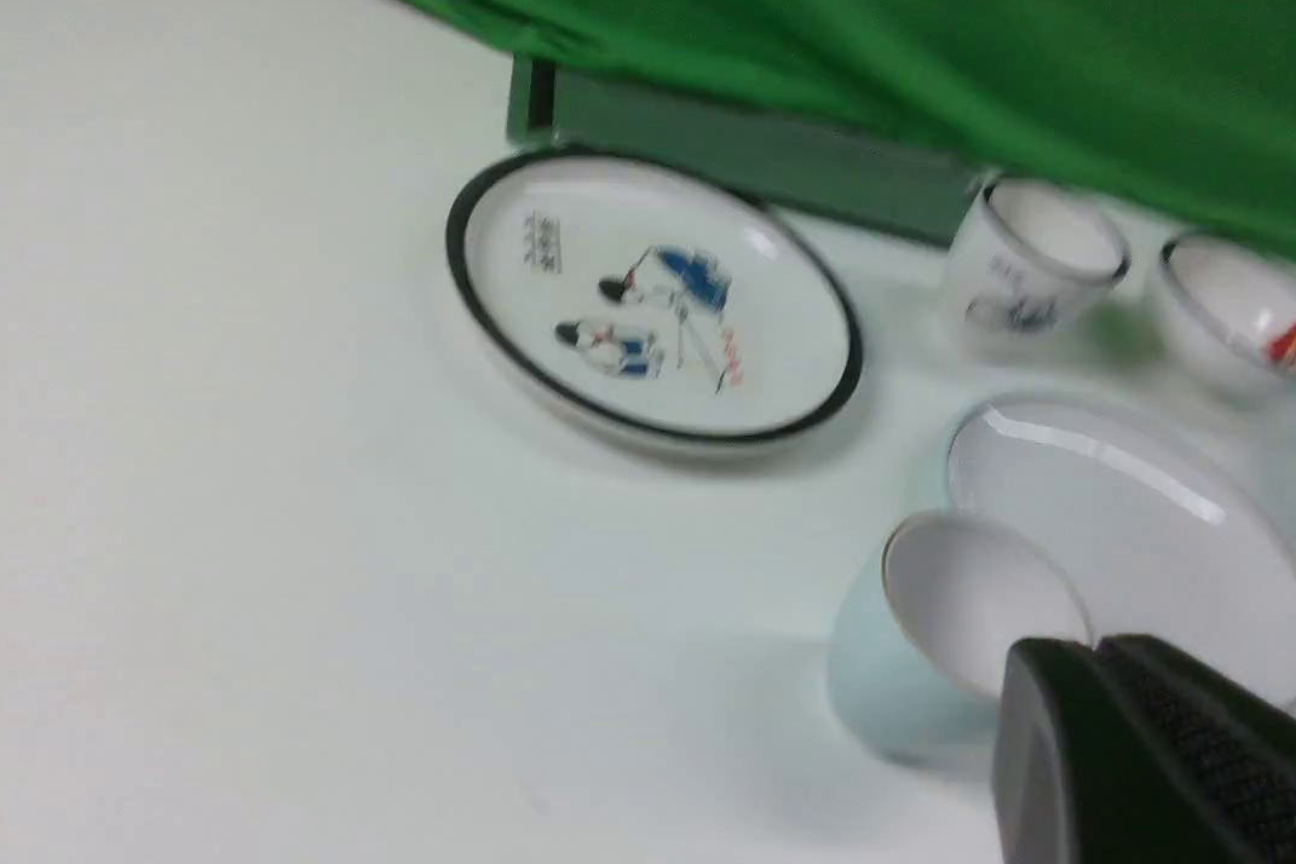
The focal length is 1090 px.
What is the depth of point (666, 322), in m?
0.477
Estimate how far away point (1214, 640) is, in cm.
45.9
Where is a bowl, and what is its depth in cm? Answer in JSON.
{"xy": [1244, 347], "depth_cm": 54.0}
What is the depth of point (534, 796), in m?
0.328
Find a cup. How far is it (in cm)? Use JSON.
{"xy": [960, 589], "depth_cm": 37.9}
